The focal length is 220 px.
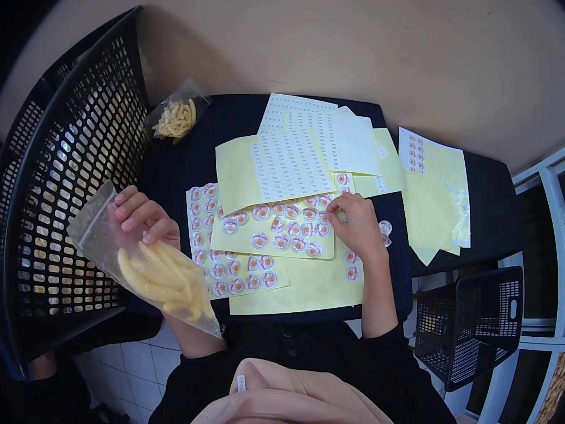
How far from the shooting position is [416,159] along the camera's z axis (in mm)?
528

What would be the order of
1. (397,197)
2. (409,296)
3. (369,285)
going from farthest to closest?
(397,197), (409,296), (369,285)

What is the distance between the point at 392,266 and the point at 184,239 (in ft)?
1.294

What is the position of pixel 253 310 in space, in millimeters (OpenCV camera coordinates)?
(-51, 158, 327)

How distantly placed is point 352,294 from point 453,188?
469mm

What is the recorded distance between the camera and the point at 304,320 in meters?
0.337

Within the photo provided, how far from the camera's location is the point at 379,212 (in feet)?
1.326

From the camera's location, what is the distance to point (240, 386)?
0.154 metres

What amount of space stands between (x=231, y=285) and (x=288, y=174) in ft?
0.723

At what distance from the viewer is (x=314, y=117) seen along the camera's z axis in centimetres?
46.2

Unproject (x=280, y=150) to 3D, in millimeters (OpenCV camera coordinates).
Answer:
(-5, -123, 423)

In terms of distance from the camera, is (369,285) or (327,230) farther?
(327,230)

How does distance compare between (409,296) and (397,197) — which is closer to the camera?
(409,296)

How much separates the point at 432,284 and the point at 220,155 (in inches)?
62.43

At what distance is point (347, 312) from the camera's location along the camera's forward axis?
33.8cm

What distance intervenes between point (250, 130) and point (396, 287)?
430 mm

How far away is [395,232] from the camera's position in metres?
0.385

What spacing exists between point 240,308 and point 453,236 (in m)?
0.557

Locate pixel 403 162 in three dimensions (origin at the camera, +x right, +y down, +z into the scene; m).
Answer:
(0.330, -0.144, 0.525)

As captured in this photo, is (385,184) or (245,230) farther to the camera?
(385,184)

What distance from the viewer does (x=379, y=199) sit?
41.4 cm

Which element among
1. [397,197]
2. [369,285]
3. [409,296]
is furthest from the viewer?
[397,197]

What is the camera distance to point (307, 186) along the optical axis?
39.1cm
